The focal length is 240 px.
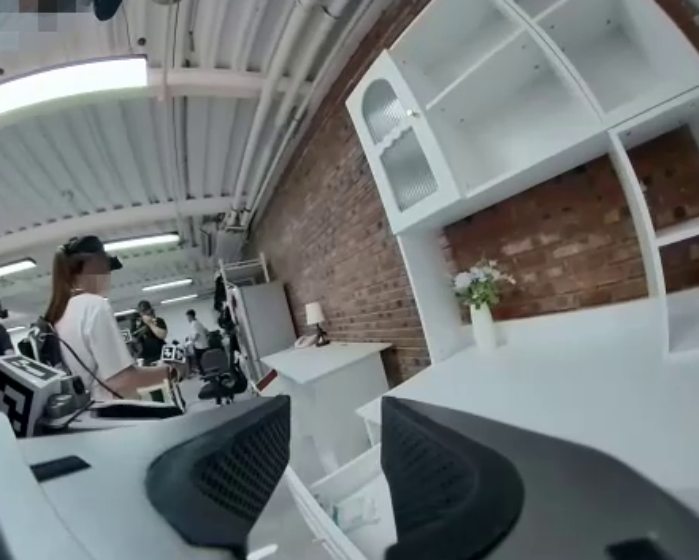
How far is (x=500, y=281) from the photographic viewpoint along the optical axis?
915mm

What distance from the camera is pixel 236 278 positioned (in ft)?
10.530

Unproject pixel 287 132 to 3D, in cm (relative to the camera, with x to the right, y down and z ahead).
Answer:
(-50.9, -125.7, 180.8)

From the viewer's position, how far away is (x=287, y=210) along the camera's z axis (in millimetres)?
2462

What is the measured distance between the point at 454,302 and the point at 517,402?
1.901ft

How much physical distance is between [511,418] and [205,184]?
11.447ft

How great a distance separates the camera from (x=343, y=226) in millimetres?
1714

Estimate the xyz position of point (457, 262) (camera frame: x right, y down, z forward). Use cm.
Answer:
(49.3, -7.9, 105.7)

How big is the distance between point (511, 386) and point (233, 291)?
274.9 cm

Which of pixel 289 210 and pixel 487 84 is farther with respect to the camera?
pixel 289 210

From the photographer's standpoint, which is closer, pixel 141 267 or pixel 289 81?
pixel 289 81

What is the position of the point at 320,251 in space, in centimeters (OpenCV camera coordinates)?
(-24.4, -24.6, 203.9)

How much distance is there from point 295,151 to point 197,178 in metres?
1.391

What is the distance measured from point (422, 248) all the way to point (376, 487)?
844 mm

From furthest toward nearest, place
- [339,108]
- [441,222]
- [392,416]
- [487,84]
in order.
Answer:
[339,108] → [441,222] → [487,84] → [392,416]

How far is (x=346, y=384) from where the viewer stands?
1.293 m

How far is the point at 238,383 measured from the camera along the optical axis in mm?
2663

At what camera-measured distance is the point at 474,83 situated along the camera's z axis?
0.577 m

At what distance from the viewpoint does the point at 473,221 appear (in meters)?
0.954

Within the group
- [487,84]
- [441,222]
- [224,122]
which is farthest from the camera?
[224,122]

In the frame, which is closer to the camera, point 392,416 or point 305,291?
point 392,416

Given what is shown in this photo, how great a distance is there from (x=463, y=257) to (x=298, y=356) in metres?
1.431

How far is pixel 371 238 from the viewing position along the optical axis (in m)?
1.503
